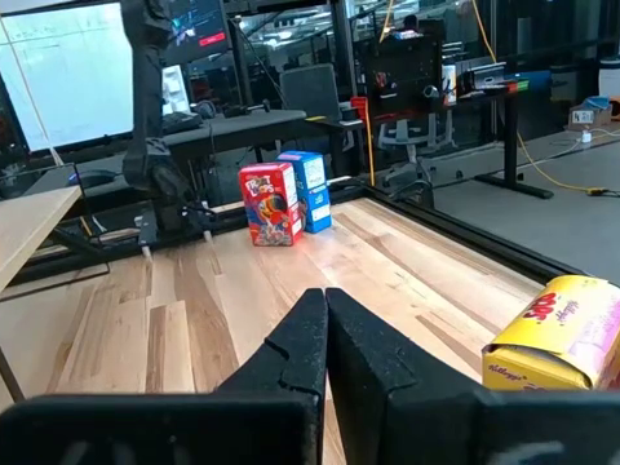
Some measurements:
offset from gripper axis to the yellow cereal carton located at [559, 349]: 9.8 cm right, 4.6 cm down.
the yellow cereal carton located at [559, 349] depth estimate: 16.6 cm.
